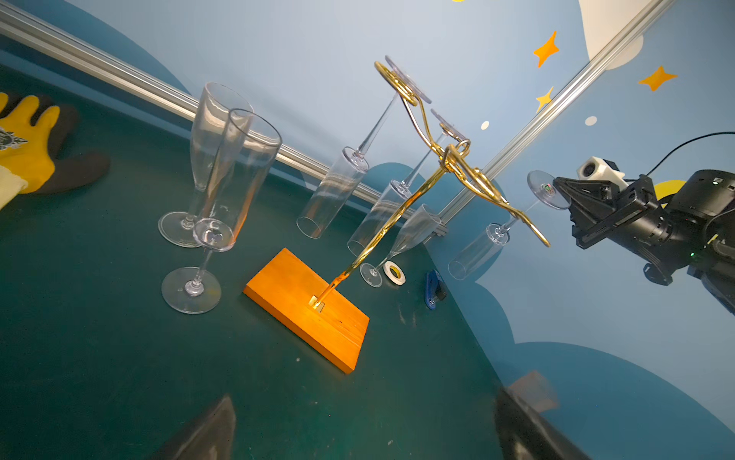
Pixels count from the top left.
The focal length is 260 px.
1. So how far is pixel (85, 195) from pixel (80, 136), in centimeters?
11.4 centimeters
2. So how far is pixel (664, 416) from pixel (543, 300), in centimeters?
30.3 centimeters
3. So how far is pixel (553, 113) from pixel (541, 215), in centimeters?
29.2 centimeters
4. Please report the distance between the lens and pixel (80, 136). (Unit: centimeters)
37.6 centimeters
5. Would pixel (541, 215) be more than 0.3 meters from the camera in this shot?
yes
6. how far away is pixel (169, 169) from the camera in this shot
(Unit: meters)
0.441 meters
